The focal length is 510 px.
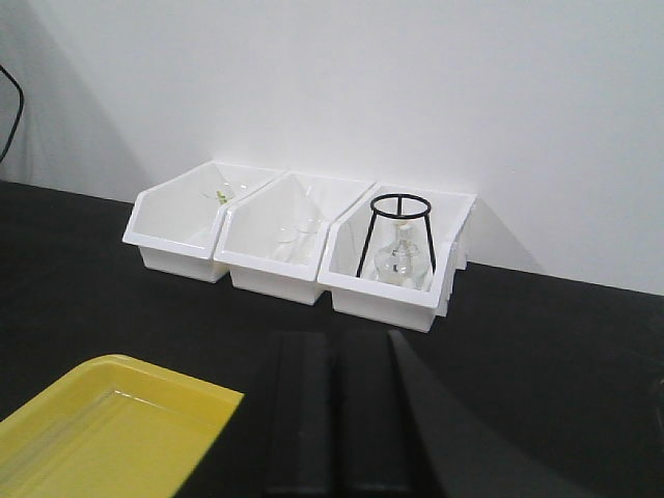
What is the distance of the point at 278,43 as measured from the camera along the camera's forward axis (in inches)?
31.12

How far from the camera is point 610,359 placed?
0.589 meters

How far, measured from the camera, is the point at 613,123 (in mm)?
654

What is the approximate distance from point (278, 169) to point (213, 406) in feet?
1.557

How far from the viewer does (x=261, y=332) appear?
642 mm

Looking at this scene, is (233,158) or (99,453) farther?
(233,158)

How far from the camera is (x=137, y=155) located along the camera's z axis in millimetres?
996

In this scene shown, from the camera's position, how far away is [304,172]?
863 mm

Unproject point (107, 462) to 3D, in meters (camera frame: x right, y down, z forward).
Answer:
(-0.203, 0.208, 0.469)

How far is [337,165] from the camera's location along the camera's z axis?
2.737 feet

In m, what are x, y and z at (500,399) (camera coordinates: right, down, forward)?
(0.173, 0.172, 0.532)

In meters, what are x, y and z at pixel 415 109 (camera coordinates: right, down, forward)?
(0.121, -0.180, 0.747)

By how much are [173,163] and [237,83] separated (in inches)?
8.65

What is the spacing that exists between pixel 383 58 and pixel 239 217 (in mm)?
307

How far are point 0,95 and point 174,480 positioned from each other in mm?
972

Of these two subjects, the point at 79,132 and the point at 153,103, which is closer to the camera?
the point at 153,103

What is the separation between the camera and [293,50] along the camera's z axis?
78.5cm

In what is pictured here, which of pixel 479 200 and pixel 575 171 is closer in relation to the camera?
pixel 575 171

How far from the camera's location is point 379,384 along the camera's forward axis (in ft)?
0.311

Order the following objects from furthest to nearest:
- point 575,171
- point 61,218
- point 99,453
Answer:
point 61,218 > point 575,171 > point 99,453

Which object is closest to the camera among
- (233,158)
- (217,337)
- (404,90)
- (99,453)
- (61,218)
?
(99,453)

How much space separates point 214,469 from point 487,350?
22.73 inches

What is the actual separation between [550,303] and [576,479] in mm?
290
